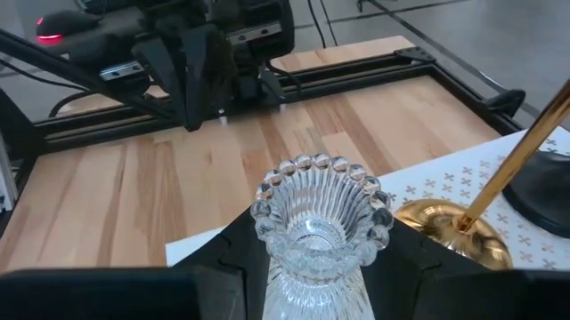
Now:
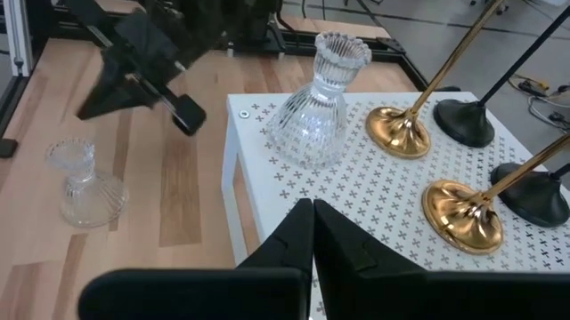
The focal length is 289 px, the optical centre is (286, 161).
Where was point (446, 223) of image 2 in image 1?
out of view
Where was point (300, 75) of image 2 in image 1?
[309, 125]
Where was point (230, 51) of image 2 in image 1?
[222, 118]
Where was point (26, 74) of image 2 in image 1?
[9, 207]
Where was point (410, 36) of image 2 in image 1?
[438, 22]
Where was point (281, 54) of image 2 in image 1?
[283, 106]
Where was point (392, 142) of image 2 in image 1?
hidden
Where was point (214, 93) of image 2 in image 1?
[208, 179]
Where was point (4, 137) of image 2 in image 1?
out of view
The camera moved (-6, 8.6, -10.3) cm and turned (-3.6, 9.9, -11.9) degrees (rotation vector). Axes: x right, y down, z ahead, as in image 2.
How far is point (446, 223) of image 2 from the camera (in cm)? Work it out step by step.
Match in image 1: out of view, so can't triangulate
Estimated depth ≈ 21.8 cm
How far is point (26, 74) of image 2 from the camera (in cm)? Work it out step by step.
Match in image 1: (9, 207)
Lens distortion: small
Without the rotation = (9, 207) rotated by (3.6, -9.9, 11.9) degrees = (-109, 120)
Shift in x = -109 - 26 = -135 px
Pixels from centre = -109 - 286 = -395 px
Depth = (focal length * move right - pixels from centre * move ahead) / shift = (289 * (-6) - (-395) * (-10.3)) / (-135) = (-1734 - 4068.5) / (-135) = -5802.5 / (-135) = 43.0 cm
